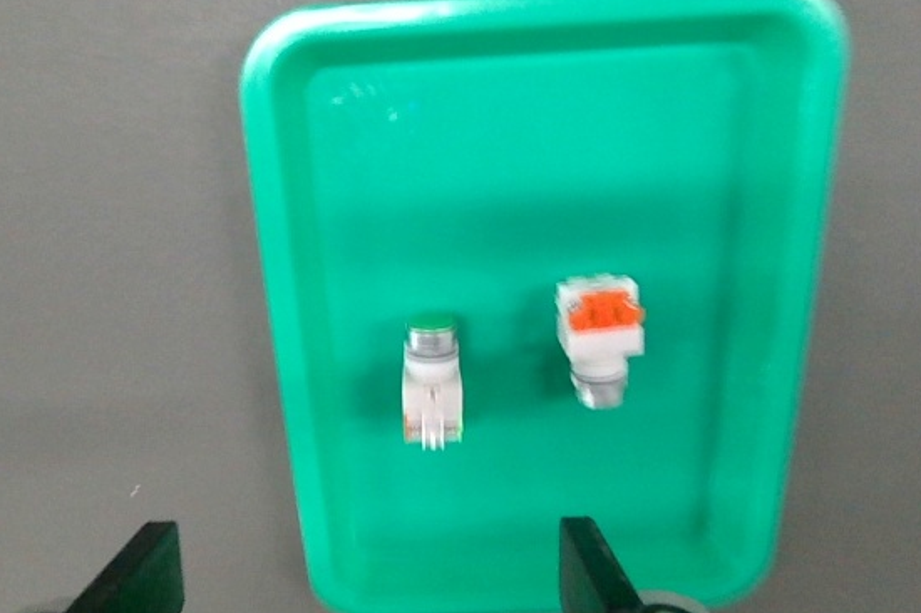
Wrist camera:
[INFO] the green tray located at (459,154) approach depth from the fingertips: 0.165 m
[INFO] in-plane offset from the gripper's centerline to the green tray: right by 0.032 m / up by 0.128 m
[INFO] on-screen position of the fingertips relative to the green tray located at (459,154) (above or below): below
